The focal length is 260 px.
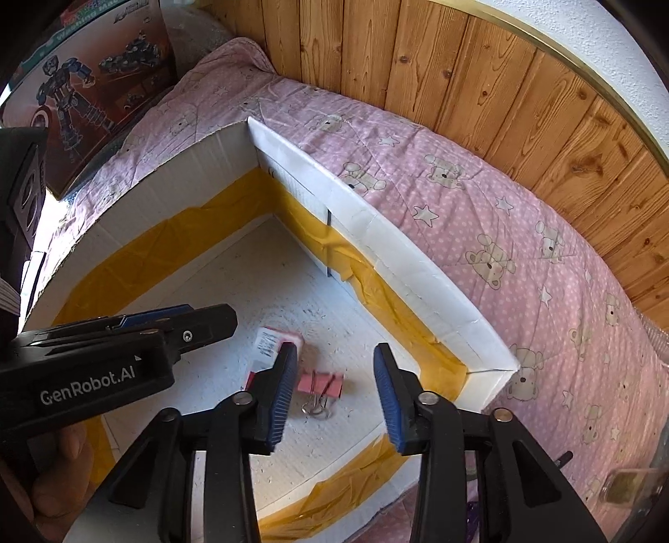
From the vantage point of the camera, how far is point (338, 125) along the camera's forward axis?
0.32 metres

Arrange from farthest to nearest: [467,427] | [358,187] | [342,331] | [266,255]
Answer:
[358,187] > [266,255] > [342,331] > [467,427]

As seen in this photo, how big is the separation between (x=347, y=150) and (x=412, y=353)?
0.832 feet

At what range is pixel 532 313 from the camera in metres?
0.22

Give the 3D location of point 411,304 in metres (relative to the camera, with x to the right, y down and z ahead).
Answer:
(0.042, 0.011, 0.136)

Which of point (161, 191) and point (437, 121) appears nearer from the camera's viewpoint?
point (161, 191)

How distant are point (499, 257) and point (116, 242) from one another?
0.36m

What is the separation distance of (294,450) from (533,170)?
17.66 inches

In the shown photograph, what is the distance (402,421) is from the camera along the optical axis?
0.07 metres

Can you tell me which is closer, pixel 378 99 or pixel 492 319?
pixel 492 319

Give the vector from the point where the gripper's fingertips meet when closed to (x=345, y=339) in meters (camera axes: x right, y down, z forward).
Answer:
(0.008, 0.010, 0.082)

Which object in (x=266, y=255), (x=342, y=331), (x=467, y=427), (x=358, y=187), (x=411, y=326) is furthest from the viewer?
(x=358, y=187)

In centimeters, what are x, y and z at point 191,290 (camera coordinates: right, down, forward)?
(-13.9, 0.7, 22.4)

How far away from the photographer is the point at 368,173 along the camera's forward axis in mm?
283

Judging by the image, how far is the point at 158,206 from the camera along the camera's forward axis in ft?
0.48

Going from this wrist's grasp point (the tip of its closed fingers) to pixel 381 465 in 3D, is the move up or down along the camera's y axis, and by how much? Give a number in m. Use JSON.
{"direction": "down", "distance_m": 0.068}

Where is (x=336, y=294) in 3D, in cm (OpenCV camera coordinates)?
(0.2, 1.0, 22.5)

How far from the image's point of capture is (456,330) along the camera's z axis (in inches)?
4.46

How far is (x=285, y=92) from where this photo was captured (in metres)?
0.36

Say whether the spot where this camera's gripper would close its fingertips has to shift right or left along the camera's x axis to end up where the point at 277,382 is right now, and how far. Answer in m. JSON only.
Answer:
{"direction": "left", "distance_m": 0.021}

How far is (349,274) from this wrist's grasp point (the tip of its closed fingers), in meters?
0.07

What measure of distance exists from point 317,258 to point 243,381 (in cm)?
12.4

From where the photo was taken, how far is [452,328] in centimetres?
11.6

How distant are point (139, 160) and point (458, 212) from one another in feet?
1.61

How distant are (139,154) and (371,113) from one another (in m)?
0.40

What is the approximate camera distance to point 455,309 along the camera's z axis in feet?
0.34

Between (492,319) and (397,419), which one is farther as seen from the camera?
(492,319)
